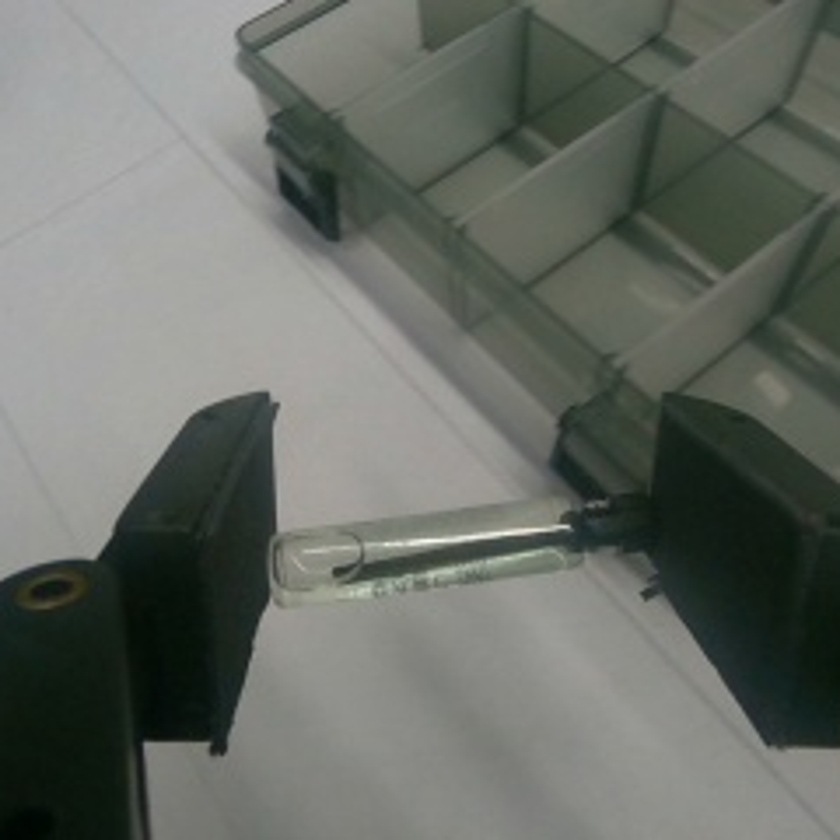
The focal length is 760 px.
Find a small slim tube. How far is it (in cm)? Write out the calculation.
Pixel: (362, 561)
Endpoints: (270, 573), (575, 533)
Apparent size = sqrt((575 - 270)^2 + (573 - 533)^2) = 308 px
Real size: about 3.4 cm
Distance = focal length * real size / apparent size = 760 * 3.4 / 308 = 8.4 cm
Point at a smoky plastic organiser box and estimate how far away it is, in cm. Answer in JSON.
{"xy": [775, 208], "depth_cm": 17.3}
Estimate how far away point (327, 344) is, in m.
0.209
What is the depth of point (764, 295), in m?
0.177
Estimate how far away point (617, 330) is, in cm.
20.0
